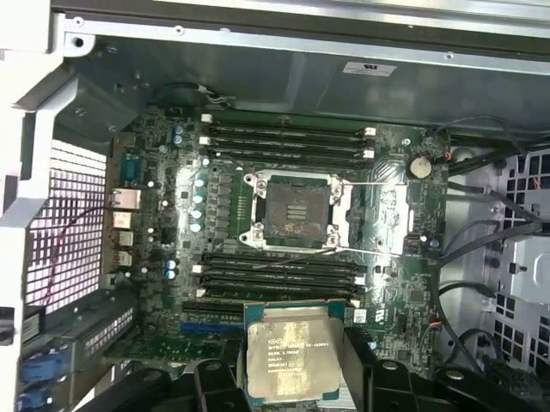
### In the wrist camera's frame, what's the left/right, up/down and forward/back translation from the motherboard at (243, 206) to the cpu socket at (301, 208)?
right: 5.4 centimetres, then down: 0.2 centimetres, then back: 0.1 centimetres

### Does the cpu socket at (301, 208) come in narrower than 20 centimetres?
yes

